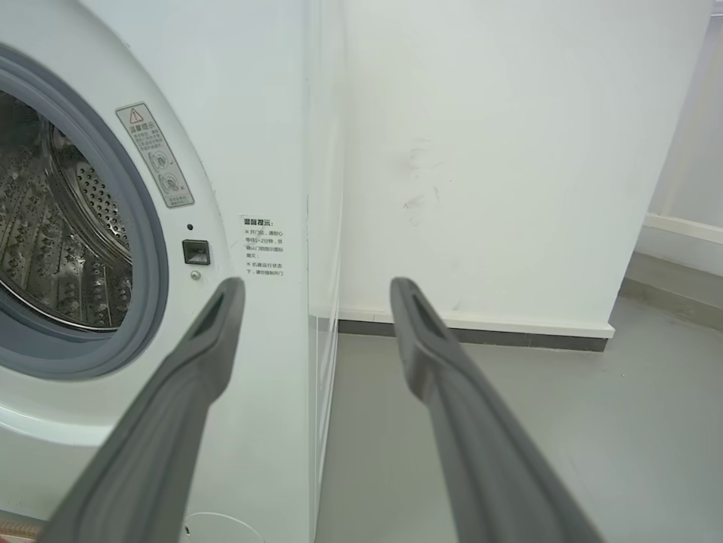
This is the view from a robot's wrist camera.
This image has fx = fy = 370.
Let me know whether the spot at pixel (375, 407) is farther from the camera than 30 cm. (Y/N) Y
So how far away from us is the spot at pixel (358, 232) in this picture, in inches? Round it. Around 36 in.
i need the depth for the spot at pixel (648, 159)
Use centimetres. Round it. It's roughly 84 cm from the lens.
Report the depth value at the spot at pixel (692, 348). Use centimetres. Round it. Looks like 107 cm.
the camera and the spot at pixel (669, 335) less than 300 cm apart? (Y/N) Y
